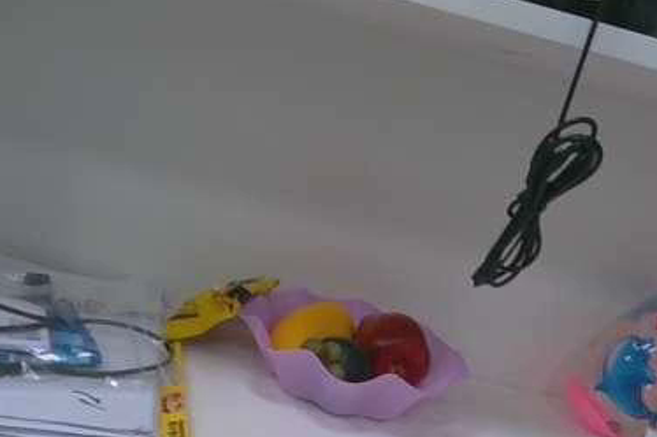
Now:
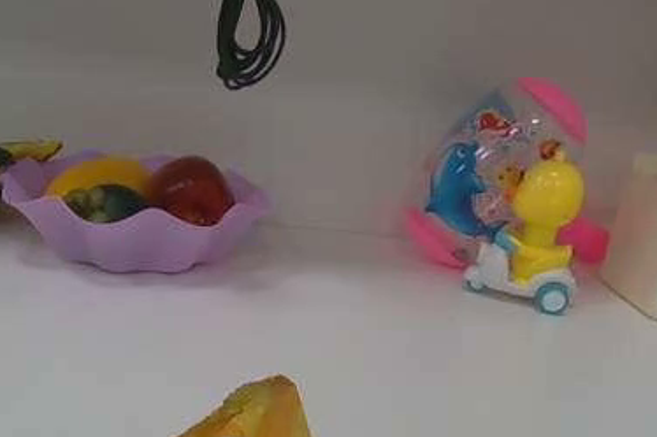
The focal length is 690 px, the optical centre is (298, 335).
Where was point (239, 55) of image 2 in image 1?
[498, 269]
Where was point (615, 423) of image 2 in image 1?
out of view
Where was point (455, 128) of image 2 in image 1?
[628, 317]
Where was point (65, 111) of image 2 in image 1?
[283, 251]
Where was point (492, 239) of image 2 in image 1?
[655, 425]
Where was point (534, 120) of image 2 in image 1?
out of view
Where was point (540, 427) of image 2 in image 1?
out of view
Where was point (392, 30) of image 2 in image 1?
[578, 222]
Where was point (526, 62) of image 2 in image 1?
out of view
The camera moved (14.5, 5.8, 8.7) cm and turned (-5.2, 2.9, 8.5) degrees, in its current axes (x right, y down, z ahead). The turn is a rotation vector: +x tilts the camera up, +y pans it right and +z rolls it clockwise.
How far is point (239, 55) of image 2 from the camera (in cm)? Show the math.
In image 1: (498, 269)
Lens distortion: small
With the camera's turn undone = (498, 269) rotated by (5.2, -2.9, -8.5) degrees = (447, 180)
Shift in x = 447 − 239 = 208 px
Pixels from centre = 447 − 298 = 149 px
Depth = (focal length × move right − pixels from centre × move ahead) / shift = (690 × 14.5 − 149 × 8.7) / 208 = (10005 − 1296.3) / 208 = 8708.7 / 208 = 41.9 cm
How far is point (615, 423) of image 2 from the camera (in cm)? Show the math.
In image 1: out of view, so can't triangulate
Estimated depth ≈ 39.3 cm
